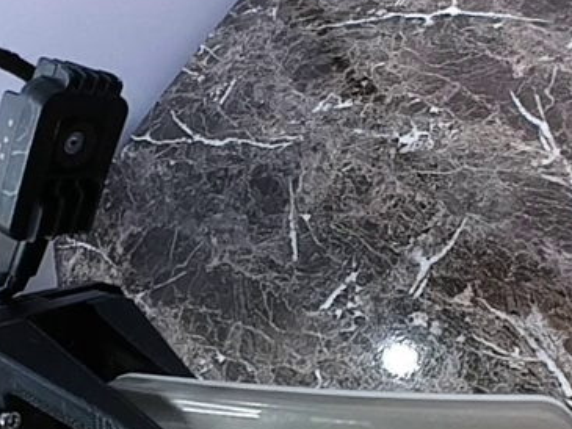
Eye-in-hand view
The depth gap between the surface at column 86, row 227 and the farther surface at column 110, row 177 is 511 mm.
From the viewpoint of this photo, the surface at column 146, row 357 is 162 mm away.
As the crow flies, the surface at column 365, row 57 to the surface at column 146, row 357 is 439 mm.
